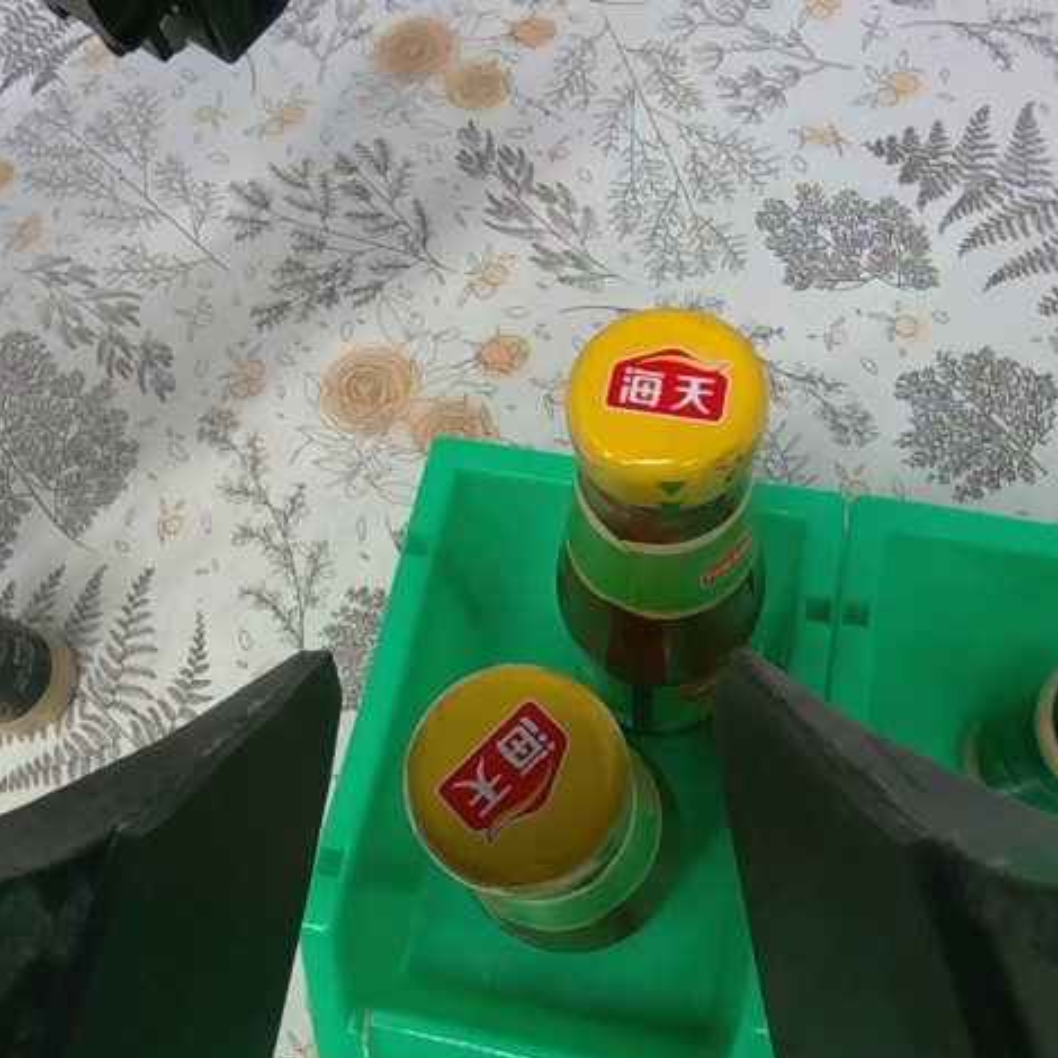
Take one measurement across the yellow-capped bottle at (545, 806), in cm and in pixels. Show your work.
True size ≈ 3.0 cm
Edge pixels: (466, 885), (619, 733)
Size in the image = √((619 − 466)² + (885 − 733)²) = 216 px
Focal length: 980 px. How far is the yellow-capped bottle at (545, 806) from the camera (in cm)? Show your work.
Distance from the camera = focal length × true size ÷ size in the image = 980 × 3.0 ÷ 216 = 13.6 cm
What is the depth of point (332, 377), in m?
0.395
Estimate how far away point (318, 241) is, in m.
0.420
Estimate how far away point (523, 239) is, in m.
0.407
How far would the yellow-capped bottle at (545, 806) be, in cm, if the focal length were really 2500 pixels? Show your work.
Distance from the camera = focal length × true size ÷ size in the image = 2500 × 3.0 ÷ 216 = 34.7 cm
